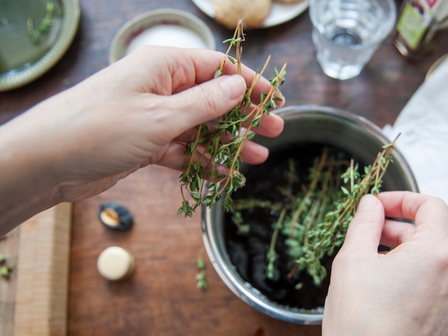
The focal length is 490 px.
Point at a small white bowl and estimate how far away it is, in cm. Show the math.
Pixel: (161, 32)
Edges: (112, 40), (208, 28)
Span in the image = √((208 - 112)² + (40 - 28)²) = 97 px
Actual span ≈ 10.0 cm
Distance from the camera = focal length · actual span / span in the image = 490 · 10.0 / 97 = 50.5 cm
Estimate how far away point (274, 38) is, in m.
0.52
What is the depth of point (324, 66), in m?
0.50
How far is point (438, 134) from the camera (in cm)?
48.0
